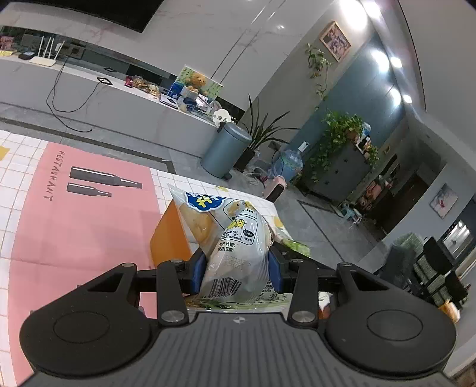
I'm about to grab the grey bin. How wide is it?
0.7 ft

How long is the grey bin?
1.3 ft

I'd like the distance from the camera to the grey bin.
4.9 ft

